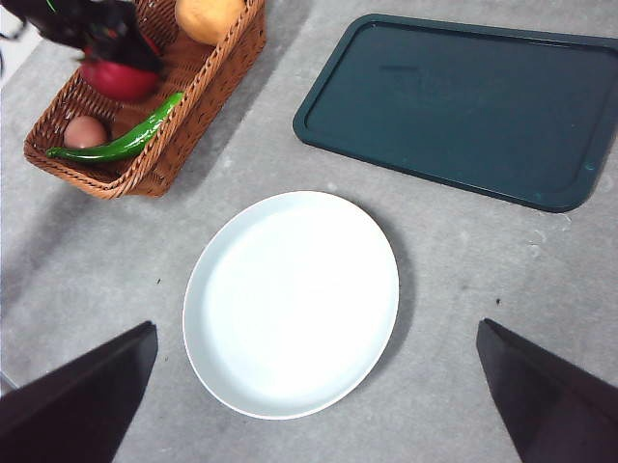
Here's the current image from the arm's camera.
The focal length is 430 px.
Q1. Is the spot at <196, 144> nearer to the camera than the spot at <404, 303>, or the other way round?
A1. the spot at <404, 303>

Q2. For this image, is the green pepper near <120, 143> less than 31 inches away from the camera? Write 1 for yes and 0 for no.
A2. 1

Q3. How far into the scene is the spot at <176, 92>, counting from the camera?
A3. about 20.1 inches

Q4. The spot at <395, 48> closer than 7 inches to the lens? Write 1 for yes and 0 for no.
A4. 0

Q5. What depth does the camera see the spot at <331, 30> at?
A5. about 19.0 inches

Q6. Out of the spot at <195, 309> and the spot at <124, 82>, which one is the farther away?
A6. the spot at <124, 82>

